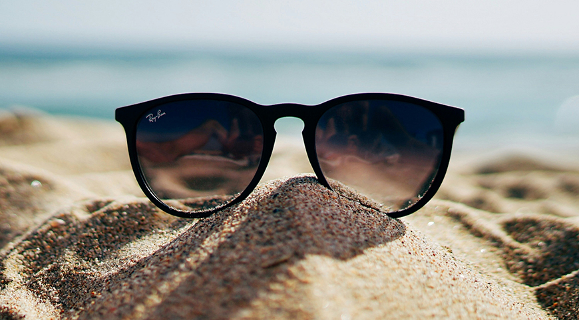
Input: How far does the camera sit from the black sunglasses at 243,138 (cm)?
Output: 17.5 cm
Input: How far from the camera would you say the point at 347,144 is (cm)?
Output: 17.7 cm
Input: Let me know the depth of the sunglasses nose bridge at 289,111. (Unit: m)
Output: 0.171 m
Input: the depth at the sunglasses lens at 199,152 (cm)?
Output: 17.9 cm
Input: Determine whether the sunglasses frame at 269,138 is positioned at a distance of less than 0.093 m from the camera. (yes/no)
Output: no
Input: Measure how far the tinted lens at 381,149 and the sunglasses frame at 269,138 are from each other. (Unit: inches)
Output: 1.9 in
